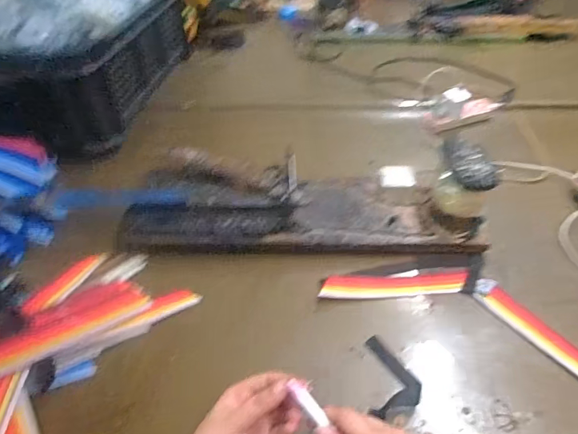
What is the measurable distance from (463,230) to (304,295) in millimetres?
238

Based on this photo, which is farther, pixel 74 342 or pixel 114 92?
pixel 114 92

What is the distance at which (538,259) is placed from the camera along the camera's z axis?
0.591 metres

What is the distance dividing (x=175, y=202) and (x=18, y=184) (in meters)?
0.275

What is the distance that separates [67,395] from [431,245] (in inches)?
18.93

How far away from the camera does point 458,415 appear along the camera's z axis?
437 mm

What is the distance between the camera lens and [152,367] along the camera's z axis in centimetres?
49.9

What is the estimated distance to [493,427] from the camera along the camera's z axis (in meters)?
0.428

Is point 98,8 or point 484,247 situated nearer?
point 484,247

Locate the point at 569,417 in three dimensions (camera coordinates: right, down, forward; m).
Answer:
(0.287, 0.205, 0.431)

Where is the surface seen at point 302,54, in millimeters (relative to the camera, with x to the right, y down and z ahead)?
(39, -460, 1204)

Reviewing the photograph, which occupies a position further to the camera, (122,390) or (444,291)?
(444,291)

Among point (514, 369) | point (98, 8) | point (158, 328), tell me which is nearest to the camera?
point (514, 369)

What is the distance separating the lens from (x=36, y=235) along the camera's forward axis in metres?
0.657

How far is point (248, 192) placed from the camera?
24.18 inches

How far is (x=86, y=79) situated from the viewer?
767 mm

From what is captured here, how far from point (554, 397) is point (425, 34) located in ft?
3.239

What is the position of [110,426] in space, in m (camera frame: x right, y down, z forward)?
(-0.188, 0.220, 0.449)

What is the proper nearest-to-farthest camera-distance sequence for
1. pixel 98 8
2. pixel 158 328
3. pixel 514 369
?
pixel 514 369 < pixel 158 328 < pixel 98 8

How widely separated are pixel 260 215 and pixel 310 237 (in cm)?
7.8

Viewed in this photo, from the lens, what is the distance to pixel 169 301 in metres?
0.556

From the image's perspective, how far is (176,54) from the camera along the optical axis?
1.082 metres

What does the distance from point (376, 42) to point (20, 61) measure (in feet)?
2.871
